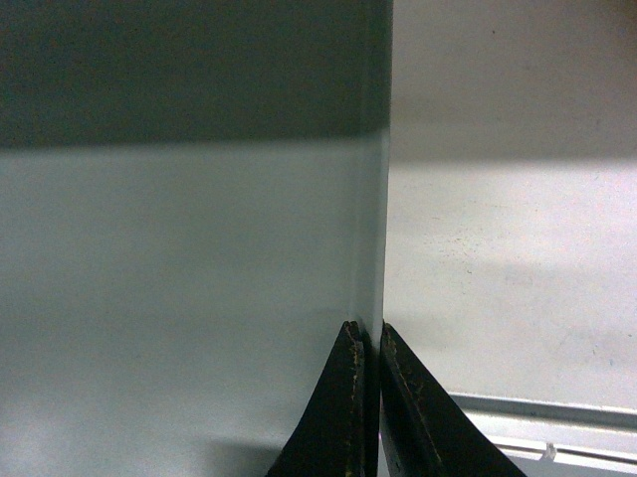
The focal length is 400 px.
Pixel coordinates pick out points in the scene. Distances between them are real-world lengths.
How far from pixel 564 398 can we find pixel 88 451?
191mm

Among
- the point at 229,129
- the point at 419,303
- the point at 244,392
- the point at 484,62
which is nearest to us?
the point at 244,392

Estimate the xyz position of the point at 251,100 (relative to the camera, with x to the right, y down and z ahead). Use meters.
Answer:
(-0.024, -0.047, 0.129)

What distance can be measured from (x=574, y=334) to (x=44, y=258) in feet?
0.733

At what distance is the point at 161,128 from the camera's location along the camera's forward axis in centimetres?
13.3

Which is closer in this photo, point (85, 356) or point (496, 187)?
point (85, 356)

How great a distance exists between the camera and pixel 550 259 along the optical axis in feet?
0.678

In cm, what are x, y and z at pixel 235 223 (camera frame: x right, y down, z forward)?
(-2.8, -0.7, 12.4)

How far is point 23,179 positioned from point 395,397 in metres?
0.144

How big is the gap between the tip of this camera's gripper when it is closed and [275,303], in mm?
27

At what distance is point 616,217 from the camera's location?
0.209 metres

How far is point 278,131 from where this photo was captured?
4.95 inches

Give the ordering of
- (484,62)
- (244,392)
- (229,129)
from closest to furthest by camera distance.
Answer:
(244,392)
(229,129)
(484,62)

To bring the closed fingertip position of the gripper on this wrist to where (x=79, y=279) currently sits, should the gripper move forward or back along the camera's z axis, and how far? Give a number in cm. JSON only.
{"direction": "forward", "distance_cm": 2.7}

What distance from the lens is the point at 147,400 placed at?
11.1 centimetres

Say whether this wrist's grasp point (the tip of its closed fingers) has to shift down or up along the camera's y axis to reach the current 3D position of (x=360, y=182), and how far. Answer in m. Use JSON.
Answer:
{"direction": "up", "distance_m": 0.041}

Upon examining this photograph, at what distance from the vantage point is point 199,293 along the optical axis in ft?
0.390

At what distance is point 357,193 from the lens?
0.378 ft

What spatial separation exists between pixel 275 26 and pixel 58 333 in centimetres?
12.4

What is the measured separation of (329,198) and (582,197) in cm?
17.0

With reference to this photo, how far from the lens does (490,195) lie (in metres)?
0.229

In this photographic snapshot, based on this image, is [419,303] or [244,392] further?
[419,303]

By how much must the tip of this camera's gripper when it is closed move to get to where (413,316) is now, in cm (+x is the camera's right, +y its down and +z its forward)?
(3.7, 1.5, 10.8)

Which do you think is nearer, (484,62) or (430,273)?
(430,273)

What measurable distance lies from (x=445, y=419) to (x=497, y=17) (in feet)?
1.012

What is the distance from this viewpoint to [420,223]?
0.756 feet

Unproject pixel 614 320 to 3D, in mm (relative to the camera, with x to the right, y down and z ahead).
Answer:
(137, 36, 189)
